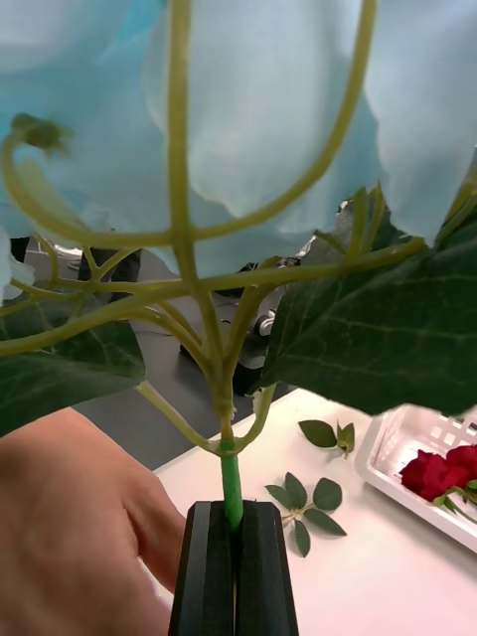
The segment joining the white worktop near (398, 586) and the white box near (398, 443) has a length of 30.7 centimeters.
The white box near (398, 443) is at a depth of 73.2 centimeters.
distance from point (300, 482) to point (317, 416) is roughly 21.0 centimeters
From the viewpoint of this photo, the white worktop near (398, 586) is 45.9 centimeters away.
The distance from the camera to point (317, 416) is 75.9 centimeters.
